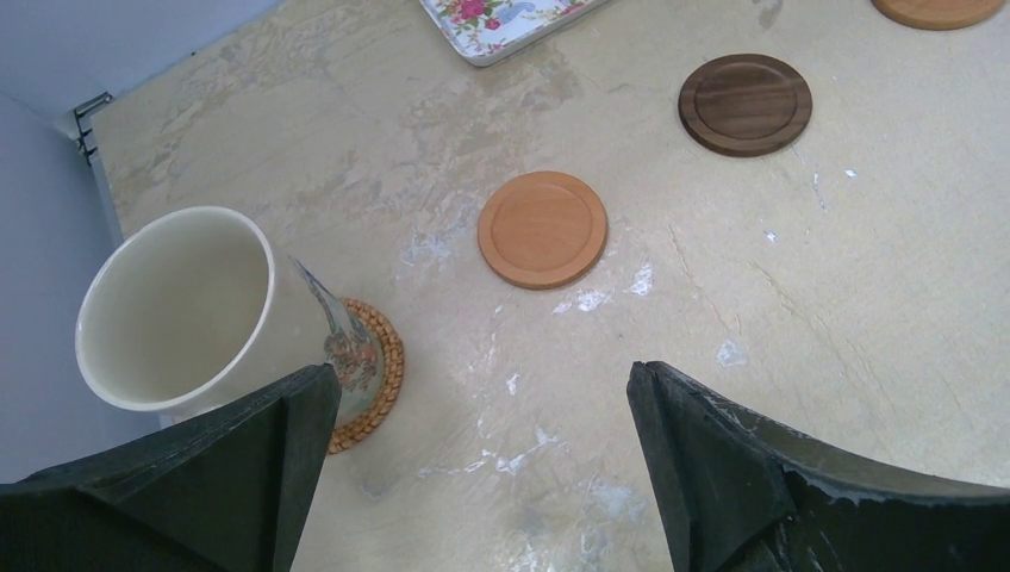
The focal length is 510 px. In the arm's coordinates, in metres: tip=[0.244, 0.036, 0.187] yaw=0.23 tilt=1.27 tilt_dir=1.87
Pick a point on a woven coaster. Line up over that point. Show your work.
Woven coaster: at (348, 435)
Where the gripper would land: (560, 454)
Error right in the image ≈ -0.134 m
Error up in the image ≈ 0.013 m
Image right, in the arm's axes = (cos(yaw), sin(yaw)) = (cos(0.23), sin(0.23)) = (0.974, 0.228)
Image up, in the arm's axes = (-sin(yaw), cos(yaw)) = (-0.228, 0.974)
Move = error right * image right + error up * image up = -0.134 * (0.974, 0.228) + 0.013 * (-0.228, 0.974) = (-0.133, -0.018) m
Goal = tip + move = (0.244, 0.036) + (-0.133, -0.018) = (0.111, 0.018) m
Distance to move = sqrt((-0.133)^2 + (-0.018)^2) = 0.134 m
Already lined up (within 0.02 m)? 0.134 >= 0.02, so no
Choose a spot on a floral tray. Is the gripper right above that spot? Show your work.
Floral tray: at (488, 26)
Where the gripper would land: (560, 454)
Error right in the image ≈ -0.048 m
Error up in the image ≈ 0.353 m
Image right, in the arm's axes = (cos(yaw), sin(yaw)) = (cos(0.23), sin(0.23)) = (0.974, 0.228)
Image up, in the arm's axes = (-sin(yaw), cos(yaw)) = (-0.228, 0.974)
Move = error right * image right + error up * image up = -0.048 * (0.974, 0.228) + 0.353 * (-0.228, 0.974) = (-0.127, 0.333) m
Goal = tip + move = (0.244, 0.036) + (-0.127, 0.333) = (0.117, 0.369) m
Distance to move = sqrt((-0.127)^2 + 0.333^2) = 0.356 m
Lined up (within 0.02 m)? 0.356 >= 0.02, so no
